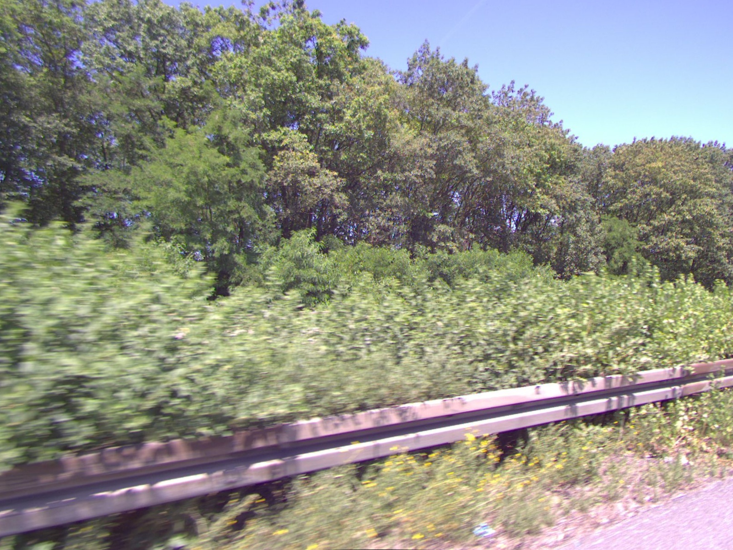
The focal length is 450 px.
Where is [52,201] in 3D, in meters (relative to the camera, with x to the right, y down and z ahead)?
(-24.94, -5.58, 36.90)

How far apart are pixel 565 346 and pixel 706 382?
2.19m

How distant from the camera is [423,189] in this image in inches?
1381

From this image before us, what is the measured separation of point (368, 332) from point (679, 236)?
5644 cm

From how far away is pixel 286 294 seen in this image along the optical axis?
353 centimetres

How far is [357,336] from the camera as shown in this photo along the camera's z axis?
13.2ft

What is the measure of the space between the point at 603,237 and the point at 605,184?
24.3ft

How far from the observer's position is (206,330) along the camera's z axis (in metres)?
2.47

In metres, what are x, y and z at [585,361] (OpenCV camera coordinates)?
(1.68, 0.64, 3.39)

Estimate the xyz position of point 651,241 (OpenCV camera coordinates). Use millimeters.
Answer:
(31779, -3553, 49248)

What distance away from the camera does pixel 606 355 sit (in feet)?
12.5

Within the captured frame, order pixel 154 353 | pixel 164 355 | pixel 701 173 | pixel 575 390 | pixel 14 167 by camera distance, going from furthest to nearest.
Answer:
pixel 701 173 > pixel 14 167 > pixel 575 390 > pixel 164 355 > pixel 154 353

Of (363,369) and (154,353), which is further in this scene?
(363,369)

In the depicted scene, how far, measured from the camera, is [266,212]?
27.7 m

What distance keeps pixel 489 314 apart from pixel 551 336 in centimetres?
70

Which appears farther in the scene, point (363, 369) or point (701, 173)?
point (701, 173)

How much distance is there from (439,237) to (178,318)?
3435 centimetres

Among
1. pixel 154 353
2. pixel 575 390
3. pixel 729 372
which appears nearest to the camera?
pixel 154 353

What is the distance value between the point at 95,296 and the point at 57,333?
0.82 feet

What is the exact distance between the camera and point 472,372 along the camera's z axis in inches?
124

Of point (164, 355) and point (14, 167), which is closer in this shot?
point (164, 355)

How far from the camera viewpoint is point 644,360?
428 centimetres

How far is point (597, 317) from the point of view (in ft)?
11.8
